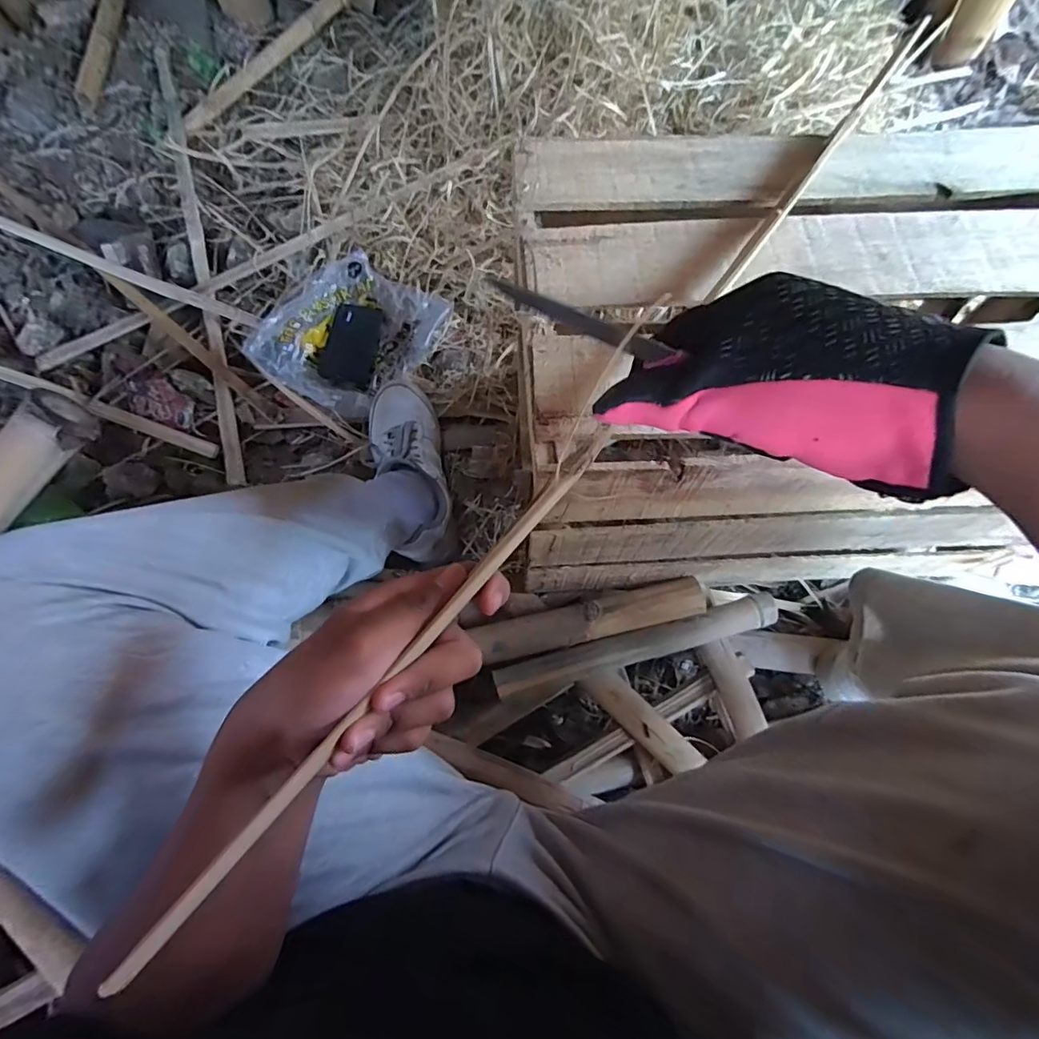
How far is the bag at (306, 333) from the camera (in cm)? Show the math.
Endpoints: (287, 296), (416, 371)
Real span ≈ 24.3 cm
Apparent span = sqrt((416 - 287)^2 + (371 - 296)^2) = 149 px
Focal length ≈ 500 px
Depth = focal length * real span / apparent span = 500 * 24.3 / 149 = 81.5 cm
